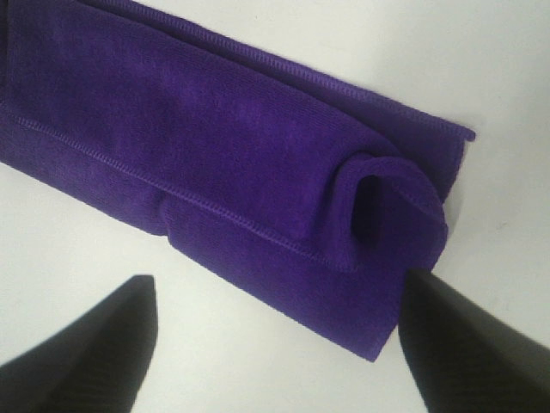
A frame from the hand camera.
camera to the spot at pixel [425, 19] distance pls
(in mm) 236 mm
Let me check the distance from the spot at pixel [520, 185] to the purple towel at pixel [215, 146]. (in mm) 169 mm
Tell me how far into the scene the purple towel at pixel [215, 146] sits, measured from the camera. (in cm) 25.4 cm
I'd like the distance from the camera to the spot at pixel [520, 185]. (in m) 0.230 m
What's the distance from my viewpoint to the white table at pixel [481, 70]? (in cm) 23.1 cm
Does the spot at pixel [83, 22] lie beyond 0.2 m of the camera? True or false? True
